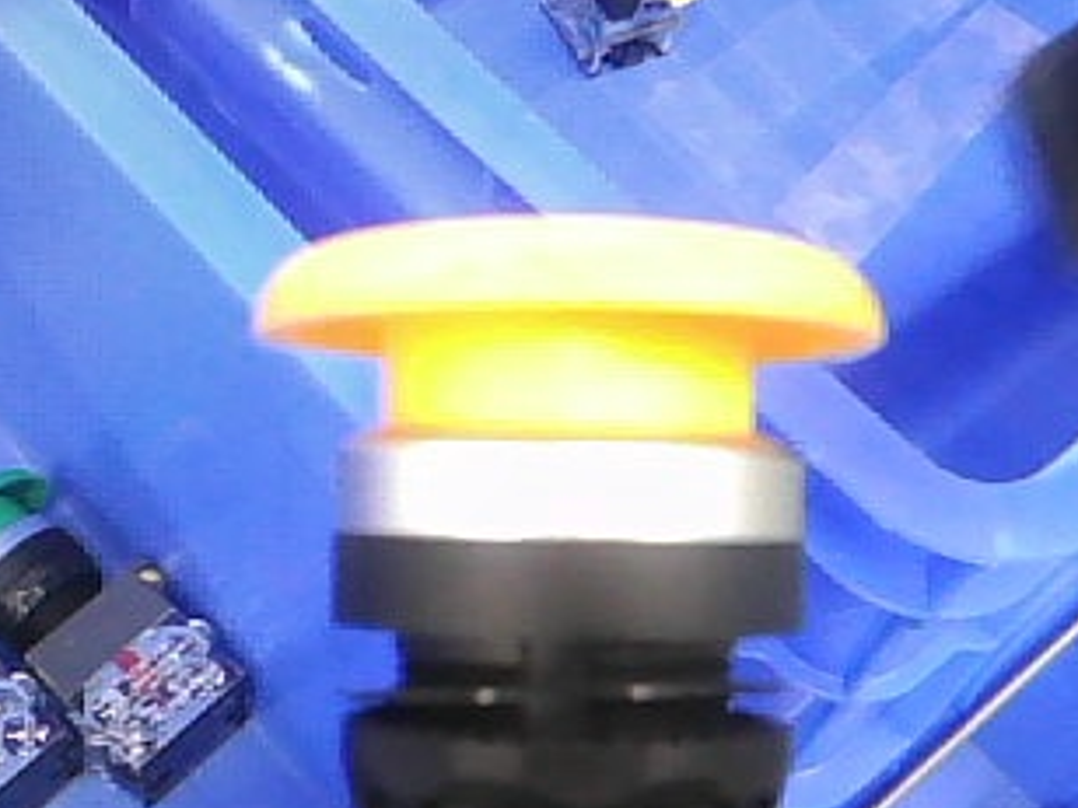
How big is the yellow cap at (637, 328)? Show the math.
Real size ~ 3.2 cm
Edges: (257, 322), (883, 332)
Apparent size = sqrt((883 - 257)**2 + (332 - 322)**2) = 626 px
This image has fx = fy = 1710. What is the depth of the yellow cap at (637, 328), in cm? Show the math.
Depth = focal length * real size / apparent size = 1710 * 3.2 / 626 = 8.7 cm
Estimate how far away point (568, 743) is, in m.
0.085
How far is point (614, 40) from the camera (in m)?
0.519
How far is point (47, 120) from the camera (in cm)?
29.5
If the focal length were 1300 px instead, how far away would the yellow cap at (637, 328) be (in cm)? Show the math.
Depth = focal length * real size / apparent size = 1300 * 3.2 / 626 = 6.6 cm
